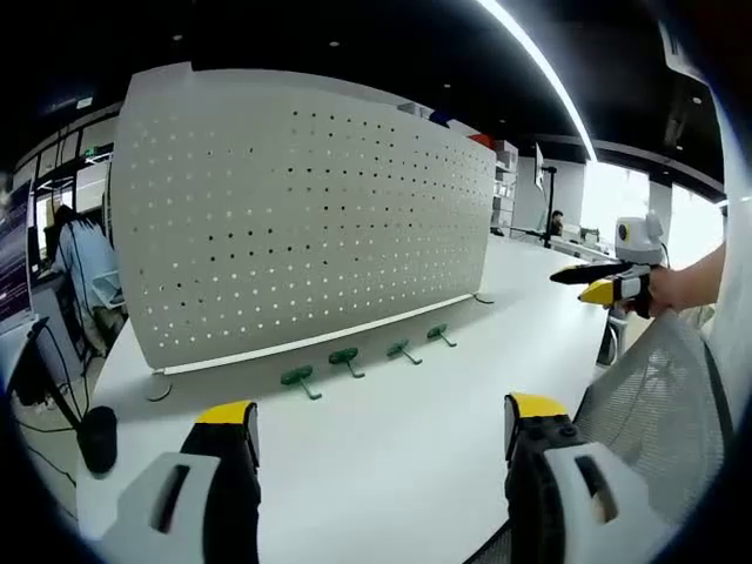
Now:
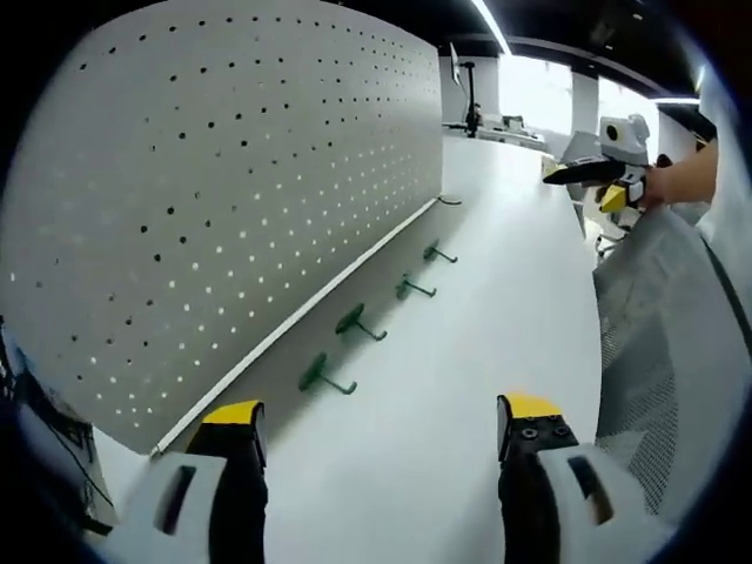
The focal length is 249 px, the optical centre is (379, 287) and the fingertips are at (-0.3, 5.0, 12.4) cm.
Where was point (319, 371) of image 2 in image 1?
[301, 377]
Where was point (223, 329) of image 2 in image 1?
[236, 325]
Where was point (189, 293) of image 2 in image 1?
[224, 290]
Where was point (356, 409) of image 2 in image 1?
[318, 414]
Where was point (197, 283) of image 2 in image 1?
[232, 287]
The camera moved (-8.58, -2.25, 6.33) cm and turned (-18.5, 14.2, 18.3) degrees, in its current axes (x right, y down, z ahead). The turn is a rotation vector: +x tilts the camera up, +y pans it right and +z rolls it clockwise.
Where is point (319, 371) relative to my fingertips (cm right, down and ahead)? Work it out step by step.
Match in image 1: (301, 377)
Lens distortion: small
With the camera's turn undone = (301, 377) rotated by (18.5, -14.2, -18.3) degrees = (258, 328)
Parallax in x = 258 − 319 = -61 px
Pixels from centre = 258 − 379 = -121 px
Depth = (focal length × move right − pixels from centre × move ahead) / parallax = (249 × (-8.58) − (-121) × 6.33) / (-61) = (-2136.42 − (-765.93)) / (-61) = -1370.49 / (-61) = 22.5 cm
Right of the camera ≈ -5.7 cm
Down from the camera ≈ 8.1 cm
Offset = (right, down, depth) − fingertips = (-5.7, 8.1, 22.5) − (-0.3, 5.0, 12.4) = (-5.4, 3.1, 10.1) cm
Between the fingers? no
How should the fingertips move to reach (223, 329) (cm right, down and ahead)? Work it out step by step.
Match in image 1: (236, 325)
Lens distortion: too large to triangulate
Estimated depth ≈ 20.3 cm
Right of the camera ≈ -14.9 cm
Down from the camera ≈ 4.0 cm
Offset = (right, down, depth) − fingertips = (-14.9, 4.0, 20.3) − (-0.3, 5.0, 12.4) = (-14.6, -1.0, 7.9) cm
Between the fingers? no
